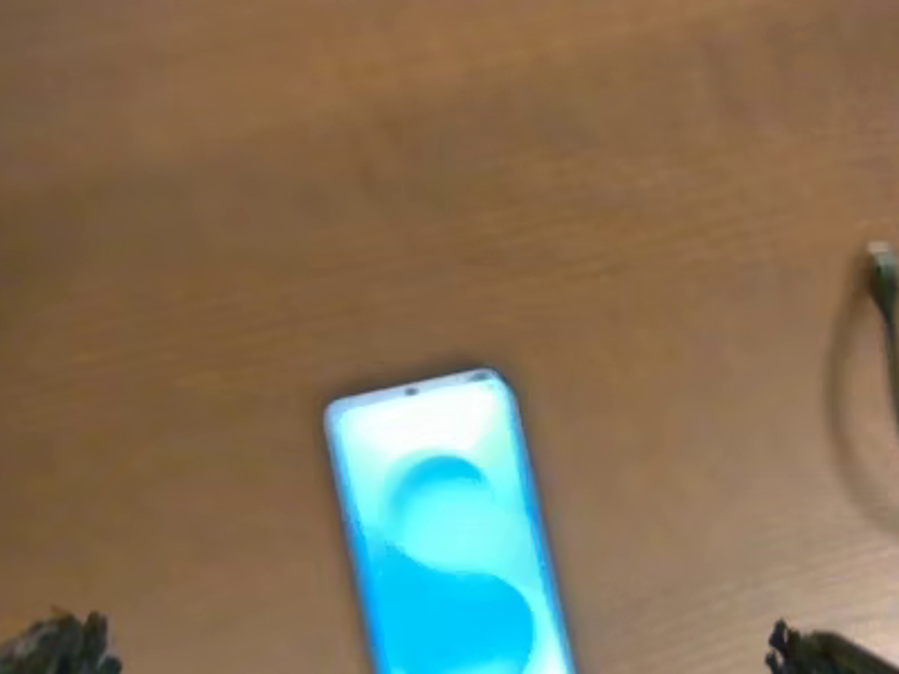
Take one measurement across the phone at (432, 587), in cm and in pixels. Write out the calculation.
Real size ≈ 7.8 cm
Endpoints: (363, 602), (547, 564)
Size in the image = √((547 − 363)² + (602 − 564)²) = 188 px
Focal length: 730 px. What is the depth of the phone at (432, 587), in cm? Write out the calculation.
Distance = focal length × real size / size in the image = 730 × 7.8 / 188 = 30.3 cm
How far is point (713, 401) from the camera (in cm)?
31.0
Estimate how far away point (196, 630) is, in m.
0.302
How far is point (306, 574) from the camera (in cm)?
30.4
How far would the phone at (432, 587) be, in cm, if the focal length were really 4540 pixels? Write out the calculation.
Distance = focal length × real size / size in the image = 4540 × 7.8 / 188 = 188.4 cm
